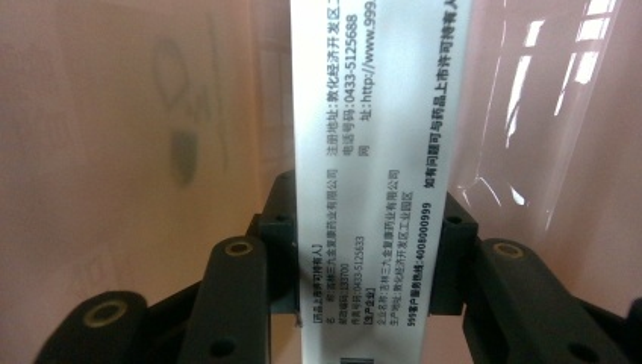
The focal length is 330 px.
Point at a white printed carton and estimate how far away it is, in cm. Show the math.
Location: (371, 152)
Edge pixels: (296, 182), (447, 182)
Size in the image = 447 − 296 = 151 px
True size ≈ 3.1 cm
Distance from the camera = focal length × true size / size in the image = 330 × 3.1 / 151 = 6.8 cm
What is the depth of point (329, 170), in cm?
6.8
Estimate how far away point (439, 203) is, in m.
0.070
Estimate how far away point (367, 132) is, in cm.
6.5
